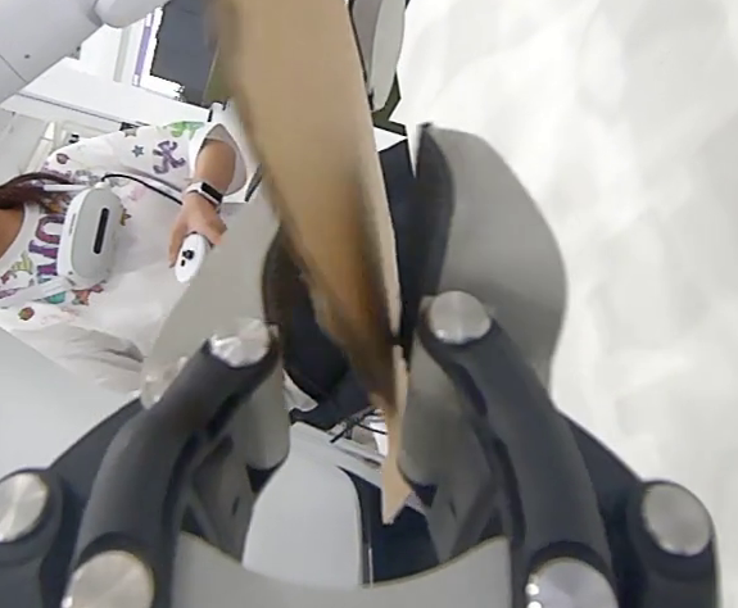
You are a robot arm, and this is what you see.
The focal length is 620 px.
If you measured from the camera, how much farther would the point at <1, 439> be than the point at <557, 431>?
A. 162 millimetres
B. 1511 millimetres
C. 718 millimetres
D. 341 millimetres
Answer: D.
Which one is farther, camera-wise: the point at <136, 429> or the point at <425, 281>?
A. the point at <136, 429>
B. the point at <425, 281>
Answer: B.
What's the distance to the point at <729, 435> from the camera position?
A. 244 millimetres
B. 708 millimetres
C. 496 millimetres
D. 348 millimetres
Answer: A.
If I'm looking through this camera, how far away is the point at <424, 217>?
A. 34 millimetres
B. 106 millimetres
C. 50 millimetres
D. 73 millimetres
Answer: B.
